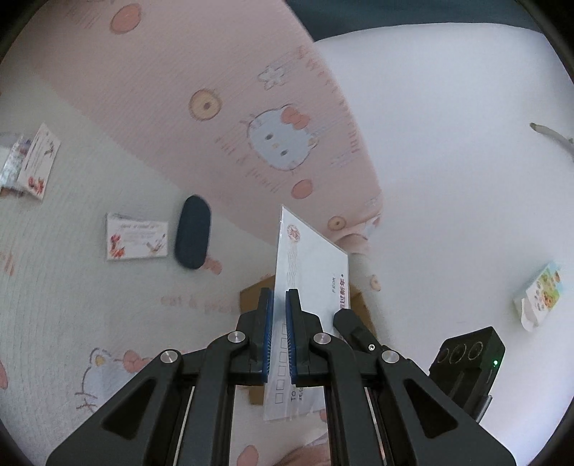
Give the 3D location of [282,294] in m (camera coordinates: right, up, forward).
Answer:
(-0.001, -0.033, 0.131)

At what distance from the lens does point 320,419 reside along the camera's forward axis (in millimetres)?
440

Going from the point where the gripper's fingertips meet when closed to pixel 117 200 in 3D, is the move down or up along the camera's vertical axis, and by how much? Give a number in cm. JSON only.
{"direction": "up", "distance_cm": 9.6}

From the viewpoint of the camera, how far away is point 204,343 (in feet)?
1.04

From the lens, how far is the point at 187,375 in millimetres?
63

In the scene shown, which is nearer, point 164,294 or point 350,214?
point 164,294

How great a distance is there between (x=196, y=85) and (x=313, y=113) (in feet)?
0.88

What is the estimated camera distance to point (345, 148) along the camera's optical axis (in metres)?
0.56

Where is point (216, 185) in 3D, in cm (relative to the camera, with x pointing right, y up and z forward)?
(-15.6, 12.3, 47.6)

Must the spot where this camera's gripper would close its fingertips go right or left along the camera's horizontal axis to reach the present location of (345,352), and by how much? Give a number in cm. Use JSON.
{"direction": "right", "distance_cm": 2.2}

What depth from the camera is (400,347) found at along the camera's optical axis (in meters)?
0.61

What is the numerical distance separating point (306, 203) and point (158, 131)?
0.46 meters

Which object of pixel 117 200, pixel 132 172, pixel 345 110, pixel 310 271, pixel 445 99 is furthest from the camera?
pixel 445 99

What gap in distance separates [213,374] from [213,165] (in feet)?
1.49

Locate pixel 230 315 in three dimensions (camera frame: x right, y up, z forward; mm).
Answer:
(-105, -148, 403)

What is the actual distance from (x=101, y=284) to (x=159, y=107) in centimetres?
32.0

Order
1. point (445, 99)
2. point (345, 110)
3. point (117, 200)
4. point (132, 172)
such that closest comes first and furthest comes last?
point (117, 200)
point (132, 172)
point (345, 110)
point (445, 99)

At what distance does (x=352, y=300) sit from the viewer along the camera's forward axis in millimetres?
588

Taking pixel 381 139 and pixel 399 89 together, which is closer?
pixel 399 89

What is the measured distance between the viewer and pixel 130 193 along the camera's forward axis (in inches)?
11.90

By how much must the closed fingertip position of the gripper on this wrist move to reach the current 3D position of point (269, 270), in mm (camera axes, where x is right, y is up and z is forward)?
(-42, -50, 471)

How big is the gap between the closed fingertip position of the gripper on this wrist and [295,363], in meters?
0.06

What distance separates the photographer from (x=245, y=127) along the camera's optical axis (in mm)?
420

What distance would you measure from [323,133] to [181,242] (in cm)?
41.3

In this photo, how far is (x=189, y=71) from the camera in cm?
28.7

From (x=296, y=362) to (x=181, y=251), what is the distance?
32.4cm
